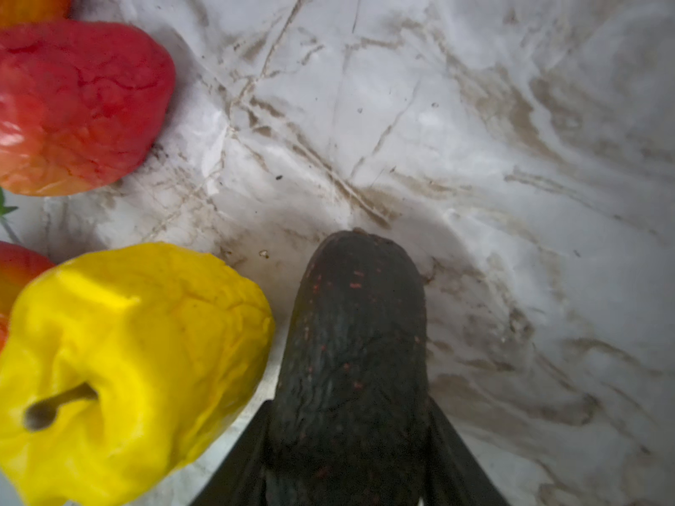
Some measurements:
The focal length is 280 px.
Please tell me the depth of the point at (537, 329) as seen from the camera.
A: 2.9 inches
B: 4.1 inches
-> B: 4.1 inches
The point at (615, 415) — depth?
A: 1.4 inches
B: 2.3 inches
C: 3.9 inches
-> C: 3.9 inches
Work out how far the blackish oval toy fruit located at (356, 350) is from the camera's viewpoint.
A: 6.1 inches
B: 2.9 inches
-> B: 2.9 inches
Find the distance between the point at (659, 448) and the camera.
A: 8.1 inches
B: 3.8 inches
C: 1.8 inches
-> B: 3.8 inches
what depth is the point at (198, 101) at
A: 5.0 inches
B: 2.9 inches
-> A: 5.0 inches
So how far away from us is the point at (422, 410) in this picture?
A: 2.9 inches
B: 4.3 inches
C: 6.3 inches
-> A: 2.9 inches
